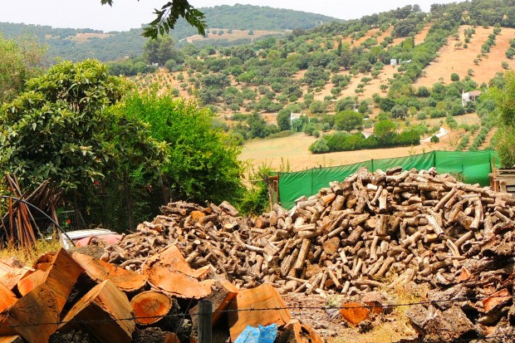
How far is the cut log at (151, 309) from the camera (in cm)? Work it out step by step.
Opposite edges: (130, 304), (172, 304)
Real size ≈ 33.3 cm
Size in pixels = 172 - 130 = 42 px
Focal length ≈ 710 px
Depth = focal length × real size / size in pixels = 710 × 33.3 / 42 = 562.9 cm
